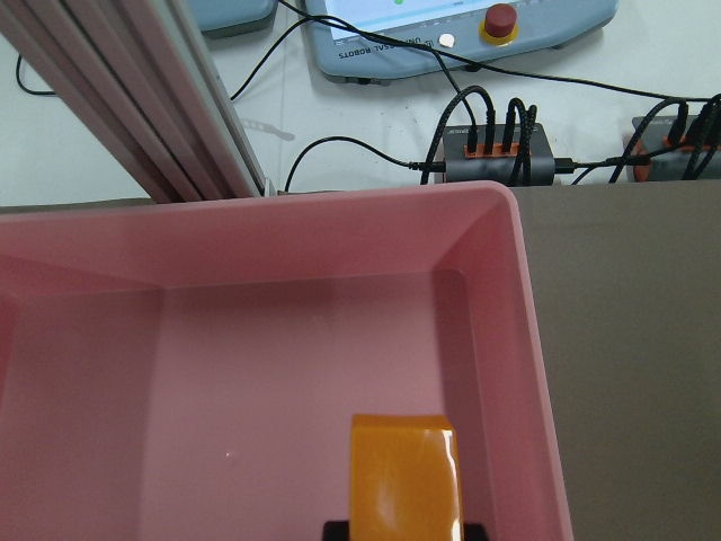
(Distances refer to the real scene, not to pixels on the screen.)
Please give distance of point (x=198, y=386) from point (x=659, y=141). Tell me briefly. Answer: Looks like 16.9 in.
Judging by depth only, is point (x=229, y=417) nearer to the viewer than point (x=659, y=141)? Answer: Yep.
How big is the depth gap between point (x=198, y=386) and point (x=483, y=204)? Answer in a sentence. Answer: It's 2.4 in deeper.
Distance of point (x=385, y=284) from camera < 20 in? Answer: Yep.
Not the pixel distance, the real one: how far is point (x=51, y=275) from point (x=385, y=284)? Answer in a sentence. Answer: They're about 8.2 in apart.
